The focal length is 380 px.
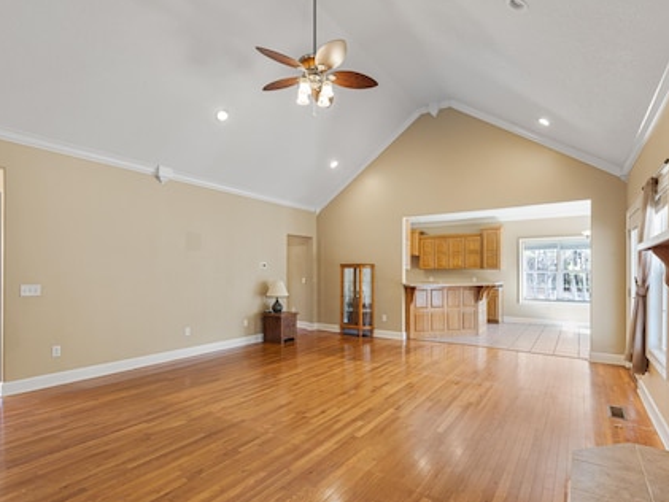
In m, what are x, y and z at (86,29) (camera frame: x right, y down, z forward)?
(-2.20, -1.95, 3.68)

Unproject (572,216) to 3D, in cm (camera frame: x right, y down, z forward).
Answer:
(552, -74, 852)

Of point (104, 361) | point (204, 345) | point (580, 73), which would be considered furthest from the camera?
point (204, 345)

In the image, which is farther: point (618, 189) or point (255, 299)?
point (255, 299)

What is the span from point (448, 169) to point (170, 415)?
18.7 ft

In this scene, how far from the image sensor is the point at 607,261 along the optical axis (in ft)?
17.3

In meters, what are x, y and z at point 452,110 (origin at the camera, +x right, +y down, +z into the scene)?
(2.09, -2.42, 6.75)

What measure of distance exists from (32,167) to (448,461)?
16.8 feet

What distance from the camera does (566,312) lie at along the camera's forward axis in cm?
852

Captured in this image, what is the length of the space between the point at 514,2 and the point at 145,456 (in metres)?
4.20

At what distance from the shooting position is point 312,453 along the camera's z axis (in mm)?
2615

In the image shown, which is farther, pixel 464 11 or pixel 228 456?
pixel 464 11

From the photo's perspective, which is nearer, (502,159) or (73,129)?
(73,129)

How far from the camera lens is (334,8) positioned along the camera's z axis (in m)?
4.38

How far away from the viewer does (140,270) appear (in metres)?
5.33

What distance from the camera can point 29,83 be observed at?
3.91 metres

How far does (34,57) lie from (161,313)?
322 cm

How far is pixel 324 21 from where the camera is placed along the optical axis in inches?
181

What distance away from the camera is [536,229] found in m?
8.97

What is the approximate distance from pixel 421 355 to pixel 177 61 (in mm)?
4977

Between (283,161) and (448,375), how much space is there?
4.35 metres

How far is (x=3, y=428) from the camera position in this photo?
321 cm

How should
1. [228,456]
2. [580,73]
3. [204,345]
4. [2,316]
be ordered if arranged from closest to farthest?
[228,456] → [580,73] → [2,316] → [204,345]
